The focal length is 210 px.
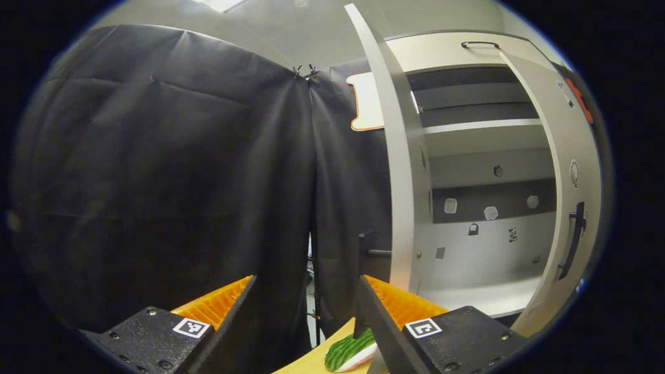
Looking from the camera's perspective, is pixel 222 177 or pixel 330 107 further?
pixel 330 107

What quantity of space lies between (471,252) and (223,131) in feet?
2.70

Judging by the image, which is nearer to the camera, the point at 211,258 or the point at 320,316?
the point at 211,258

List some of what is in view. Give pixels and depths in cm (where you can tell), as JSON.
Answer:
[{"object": "green-striped coaster", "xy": [348, 352]}, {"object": "grey cabinet", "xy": [474, 149], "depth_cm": 46.1}]

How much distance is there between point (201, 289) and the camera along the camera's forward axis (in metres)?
0.36

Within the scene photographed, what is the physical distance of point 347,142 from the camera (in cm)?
76.0

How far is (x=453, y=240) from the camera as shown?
1.709 feet

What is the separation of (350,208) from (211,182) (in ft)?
1.61

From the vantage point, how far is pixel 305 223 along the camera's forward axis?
2.406ft

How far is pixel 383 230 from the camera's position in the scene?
678mm

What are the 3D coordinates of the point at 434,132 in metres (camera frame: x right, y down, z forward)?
(0.214, -0.126, 0.369)

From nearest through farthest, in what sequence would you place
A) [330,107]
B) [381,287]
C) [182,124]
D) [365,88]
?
[381,287] → [182,124] → [365,88] → [330,107]

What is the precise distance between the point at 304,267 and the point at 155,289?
539 millimetres

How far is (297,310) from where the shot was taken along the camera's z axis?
64.9 centimetres

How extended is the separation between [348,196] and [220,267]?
1.685 ft

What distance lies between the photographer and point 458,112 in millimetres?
536

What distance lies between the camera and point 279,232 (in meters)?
0.61

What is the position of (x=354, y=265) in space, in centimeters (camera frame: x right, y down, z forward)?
(9.2, 34.1, 72.0)
